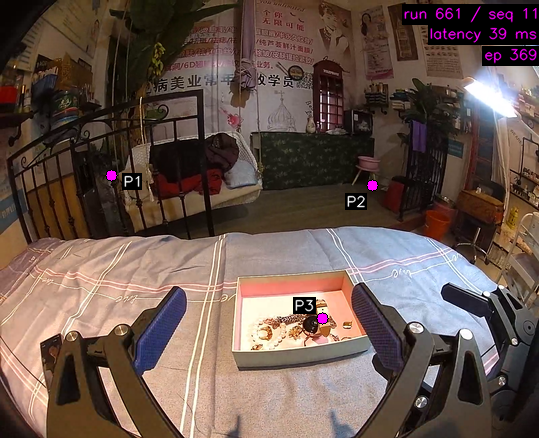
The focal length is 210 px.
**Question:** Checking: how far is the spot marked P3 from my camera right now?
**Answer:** 0.257 m from the camera.

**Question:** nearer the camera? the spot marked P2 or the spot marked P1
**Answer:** That's the spot marked P1.

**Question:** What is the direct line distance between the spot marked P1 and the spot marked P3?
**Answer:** Roughly 1.028 m.

